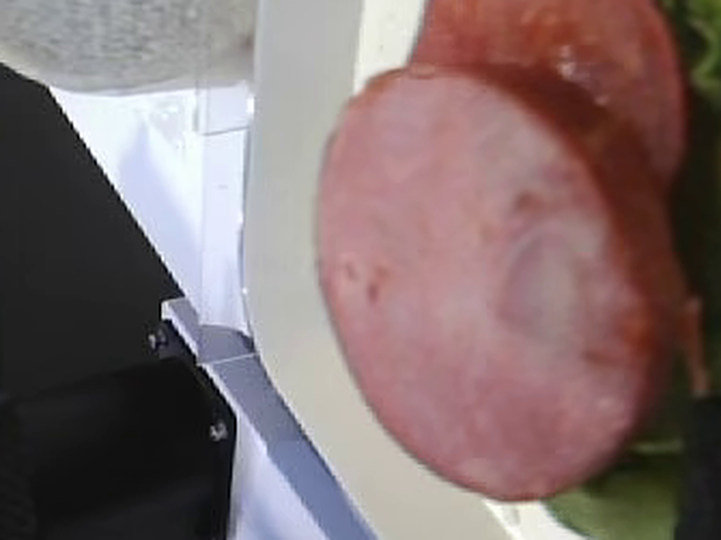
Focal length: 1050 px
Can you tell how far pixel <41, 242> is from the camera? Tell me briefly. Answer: Close to 33.4 inches.
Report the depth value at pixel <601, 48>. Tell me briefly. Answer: I'd say 5.2 inches.
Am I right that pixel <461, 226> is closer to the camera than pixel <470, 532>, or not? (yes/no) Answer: yes
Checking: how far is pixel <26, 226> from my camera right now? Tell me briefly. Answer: Somewhere near 33.0 inches.
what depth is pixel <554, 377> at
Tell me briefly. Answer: 5.3 inches or so.
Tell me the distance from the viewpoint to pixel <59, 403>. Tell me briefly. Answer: It's about 18.6 inches away.
